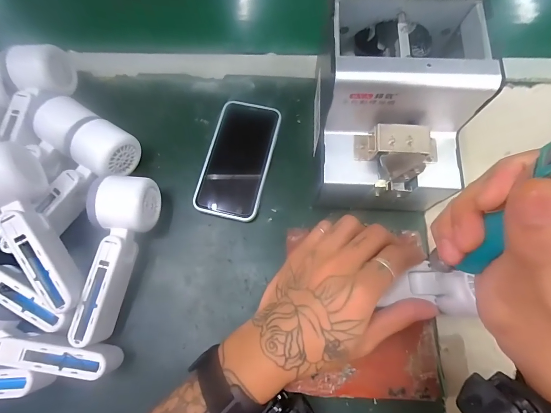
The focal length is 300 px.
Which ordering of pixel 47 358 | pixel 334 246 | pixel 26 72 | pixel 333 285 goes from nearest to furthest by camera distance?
1. pixel 333 285
2. pixel 334 246
3. pixel 47 358
4. pixel 26 72

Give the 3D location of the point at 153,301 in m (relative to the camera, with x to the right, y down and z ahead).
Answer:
(-0.130, 0.101, 0.323)

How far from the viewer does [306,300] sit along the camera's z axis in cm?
22.8

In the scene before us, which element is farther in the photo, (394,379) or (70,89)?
(70,89)

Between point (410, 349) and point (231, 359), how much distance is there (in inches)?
6.06

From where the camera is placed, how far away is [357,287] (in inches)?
8.49

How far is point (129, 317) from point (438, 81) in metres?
0.36

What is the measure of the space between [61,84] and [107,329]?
0.29m

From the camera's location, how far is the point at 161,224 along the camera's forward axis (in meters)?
0.35

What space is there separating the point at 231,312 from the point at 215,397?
0.10 m

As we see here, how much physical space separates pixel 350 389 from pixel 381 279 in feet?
0.35

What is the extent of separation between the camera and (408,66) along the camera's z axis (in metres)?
0.23

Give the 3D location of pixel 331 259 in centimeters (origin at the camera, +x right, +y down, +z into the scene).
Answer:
(4.3, 4.1, 23.7)

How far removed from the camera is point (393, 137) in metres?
0.26

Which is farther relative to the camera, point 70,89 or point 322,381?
point 70,89

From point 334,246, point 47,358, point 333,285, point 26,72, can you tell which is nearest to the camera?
point 333,285

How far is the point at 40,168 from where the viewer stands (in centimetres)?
30.9

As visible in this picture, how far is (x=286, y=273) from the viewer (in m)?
0.26

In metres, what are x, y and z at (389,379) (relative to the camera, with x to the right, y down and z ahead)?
(0.097, 0.147, 0.259)

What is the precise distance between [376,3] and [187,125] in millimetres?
241

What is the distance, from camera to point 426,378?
0.26 meters

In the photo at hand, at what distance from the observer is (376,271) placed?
8.92 inches

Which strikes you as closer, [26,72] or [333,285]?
[333,285]
